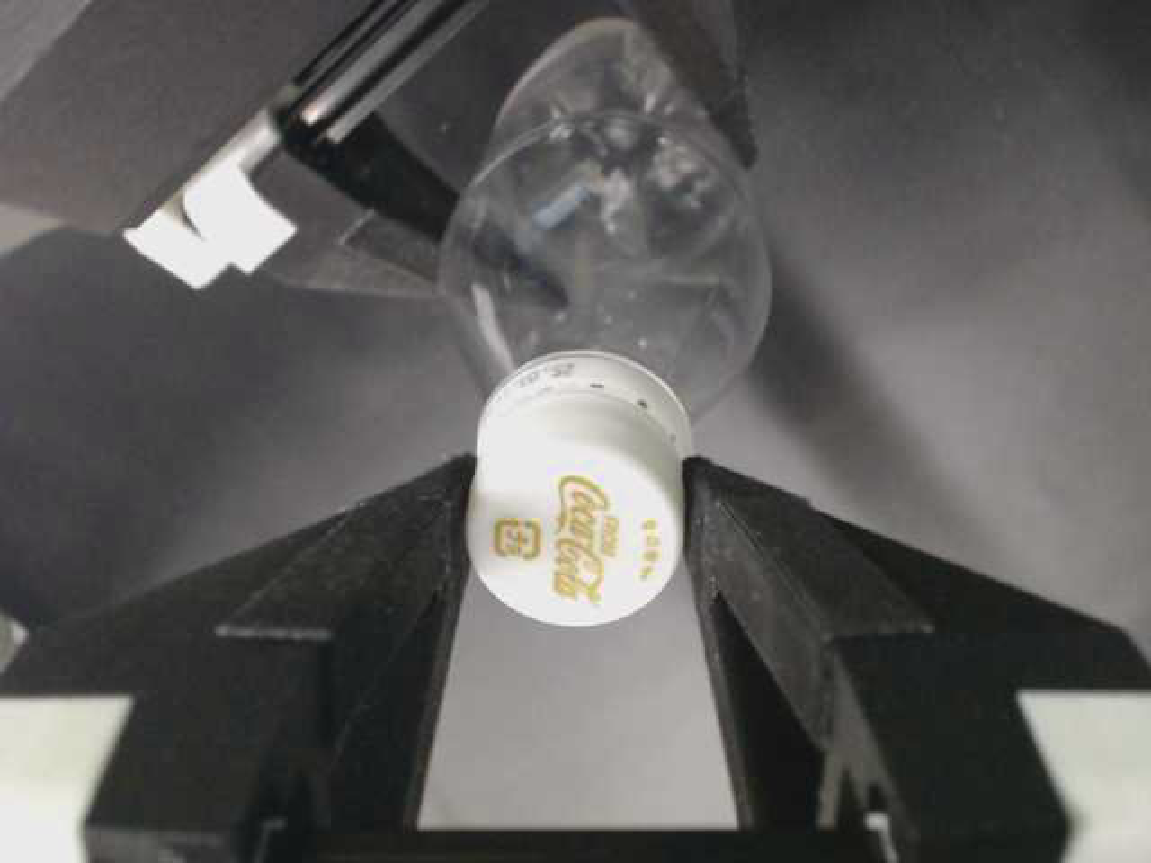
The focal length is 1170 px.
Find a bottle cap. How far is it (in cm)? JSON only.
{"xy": [585, 435], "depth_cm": 15.7}
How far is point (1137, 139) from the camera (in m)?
0.32
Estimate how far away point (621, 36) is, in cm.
28.9
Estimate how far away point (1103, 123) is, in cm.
31.8
